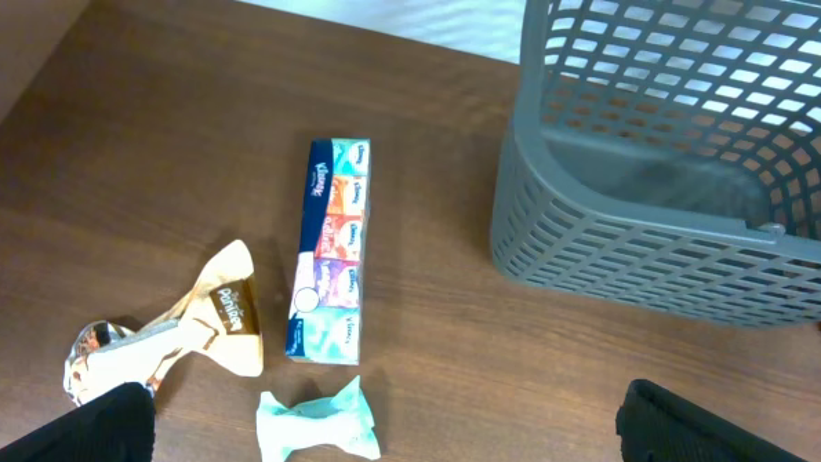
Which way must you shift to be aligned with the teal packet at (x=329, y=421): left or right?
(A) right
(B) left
B
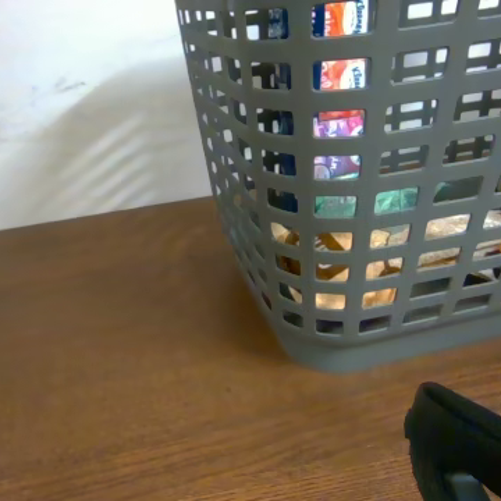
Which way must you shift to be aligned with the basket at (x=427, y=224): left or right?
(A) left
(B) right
B
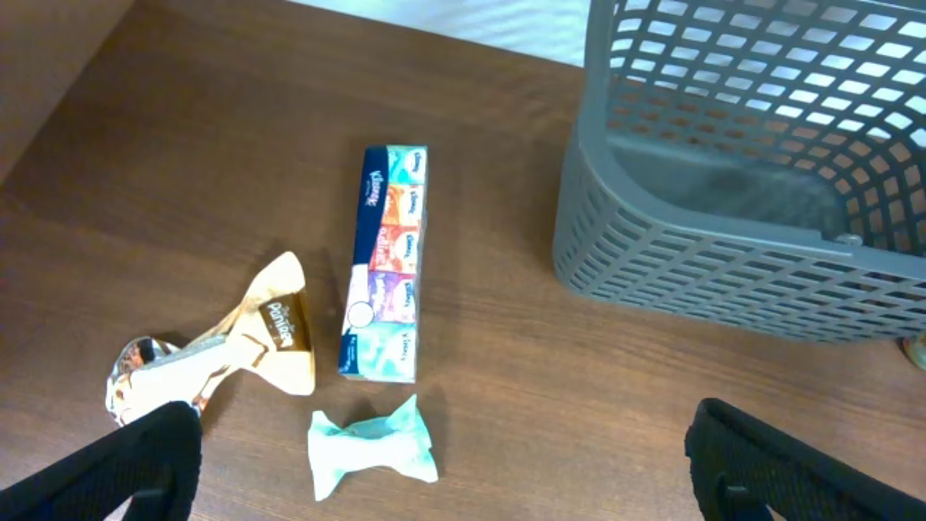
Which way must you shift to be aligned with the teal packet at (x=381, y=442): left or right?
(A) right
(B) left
B
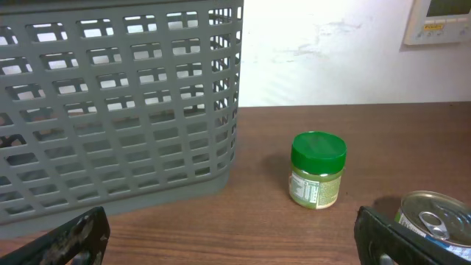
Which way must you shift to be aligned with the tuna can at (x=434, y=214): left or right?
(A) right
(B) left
A
